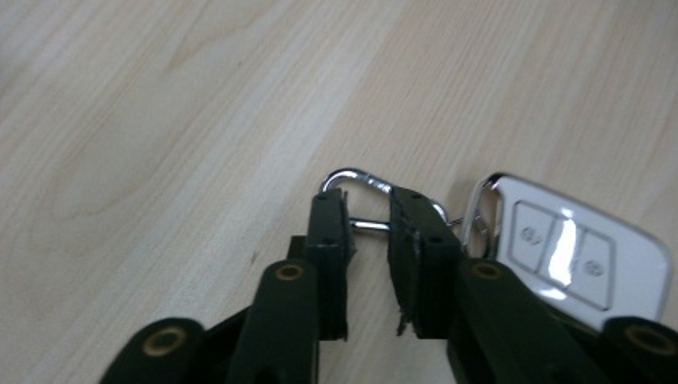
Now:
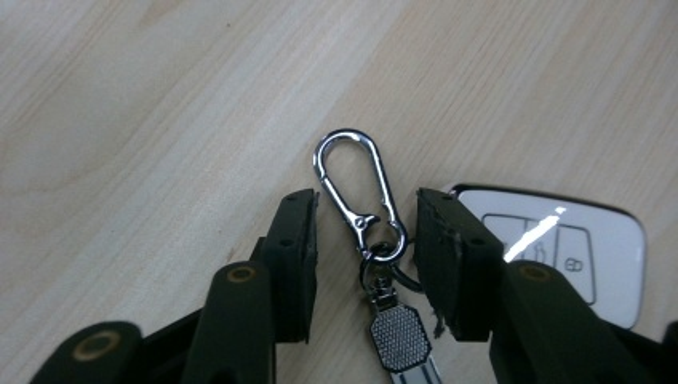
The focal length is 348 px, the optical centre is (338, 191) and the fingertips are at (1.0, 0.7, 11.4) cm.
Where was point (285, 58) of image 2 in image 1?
[289, 85]
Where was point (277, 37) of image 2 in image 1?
[281, 69]
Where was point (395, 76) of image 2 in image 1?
[386, 91]
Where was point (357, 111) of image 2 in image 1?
[355, 123]
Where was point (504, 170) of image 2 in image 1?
[493, 161]
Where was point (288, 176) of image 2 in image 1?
[300, 184]
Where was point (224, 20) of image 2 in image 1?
[236, 59]
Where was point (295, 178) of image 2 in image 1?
[306, 185]
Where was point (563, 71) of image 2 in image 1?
[534, 73]
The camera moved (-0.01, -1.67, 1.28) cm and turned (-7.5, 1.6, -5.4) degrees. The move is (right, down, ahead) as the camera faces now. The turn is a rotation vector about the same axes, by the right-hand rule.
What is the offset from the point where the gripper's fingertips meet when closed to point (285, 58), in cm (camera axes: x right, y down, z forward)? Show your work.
In image 1: (289, 85)
Lens distortion: small
Without the rotation = (289, 85) rotated by (7.5, -1.6, 5.4) degrees = (289, 27)
Shift in y = 27 − 58 = -31 px
Pixels from centre = 27 − 191 = -164 px
Depth = (focal length × move down − pixels from centre × move ahead) ÷ shift = (348 × (-1.67) − (-164) × 1.28) ÷ (-31) = (-581.16 − (-209.92)) ÷ (-31) = -371.24 ÷ (-31) = 12.0 cm
Right of the camera = (x − centre x) × depth ÷ focal length = (285 − 338) × 12.0 ÷ 348 = -1.8 cm
Down from the camera = (y − centre y) × depth ÷ focal length = (58 − 191) × 12.0 ÷ 348 = -4.6 cm
From the fingertips = (right, down, depth) − fingertips = (-1.8, -4.6, 12.0) − (1.0, 0.7, 11.4) = (-2.8, -5.3, 0.6) cm
Between the fingers? no
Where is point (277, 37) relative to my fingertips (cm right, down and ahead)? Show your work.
In image 1: (281, 69)
Lens distortion: small
Without the rotation = (281, 69) rotated by (7.5, -1.6, 5.4) degrees = (282, 9)
Shift in y = 9 − 37 = -28 px
Pixels from centre = 9 − 191 = -182 px
Depth = (focal length × move down − pixels from centre × move ahead) ÷ shift = (348 × (-1.67) − (-182) × 1.28) ÷ (-28) = (-581.16 − (-232.96)) ÷ (-28) = -348.2 ÷ (-28) = 12.4 cm
Right of the camera = (x − centre x) × depth ÷ focal length = (277 − 338) × 12.4 ÷ 348 = -2.2 cm
Down from the camera = (y − centre y) × depth ÷ focal length = (37 − 191) × 12.4 ÷ 348 = -5.5 cm
From the fingertips = (right, down, depth) − fingertips = (-2.2, -5.5, 12.4) − (1.0, 0.7, 11.4) = (-3.2, -6.2, 1.0) cm
Between the fingers? no
